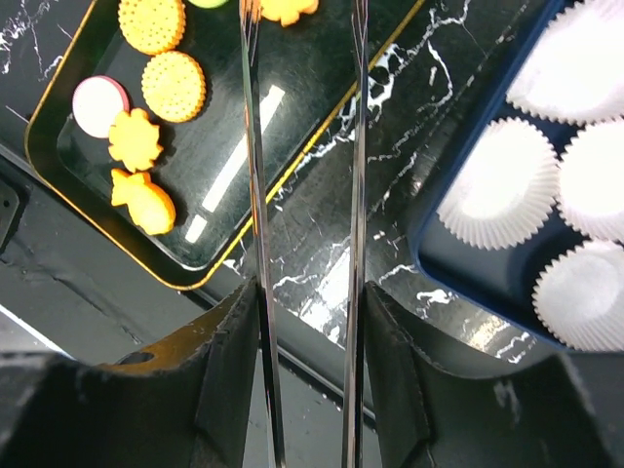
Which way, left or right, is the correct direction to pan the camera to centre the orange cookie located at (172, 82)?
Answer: left
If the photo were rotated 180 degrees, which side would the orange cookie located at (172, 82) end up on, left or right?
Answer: right
